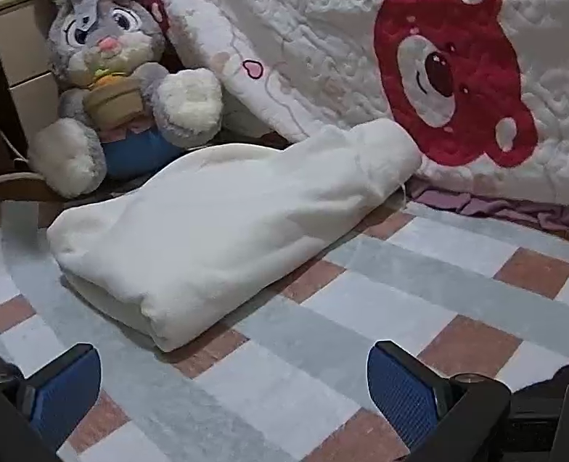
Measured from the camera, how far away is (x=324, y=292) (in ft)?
1.766

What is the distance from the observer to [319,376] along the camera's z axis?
0.439 meters

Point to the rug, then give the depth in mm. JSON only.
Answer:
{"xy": [276, 381], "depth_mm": 442}

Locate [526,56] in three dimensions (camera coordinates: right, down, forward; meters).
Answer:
(0.253, -0.177, 0.501)

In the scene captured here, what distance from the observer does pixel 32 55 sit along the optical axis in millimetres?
874

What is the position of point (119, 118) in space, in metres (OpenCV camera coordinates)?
(-0.249, -0.172, 0.787)

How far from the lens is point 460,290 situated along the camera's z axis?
501 mm

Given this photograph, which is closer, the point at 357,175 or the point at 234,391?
the point at 234,391

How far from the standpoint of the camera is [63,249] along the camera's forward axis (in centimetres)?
60.2

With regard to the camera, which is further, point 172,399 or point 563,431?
point 172,399

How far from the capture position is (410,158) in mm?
647

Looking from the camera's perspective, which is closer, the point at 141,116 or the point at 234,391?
the point at 234,391

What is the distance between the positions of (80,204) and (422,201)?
0.530 metres

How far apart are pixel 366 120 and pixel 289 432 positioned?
0.464m

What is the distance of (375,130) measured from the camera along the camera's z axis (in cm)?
65.7

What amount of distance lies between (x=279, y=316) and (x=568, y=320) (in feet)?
0.891

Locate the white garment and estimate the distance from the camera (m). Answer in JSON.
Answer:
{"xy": [233, 221], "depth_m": 0.557}

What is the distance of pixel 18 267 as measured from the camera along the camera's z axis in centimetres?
68.2

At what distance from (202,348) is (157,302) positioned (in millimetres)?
63
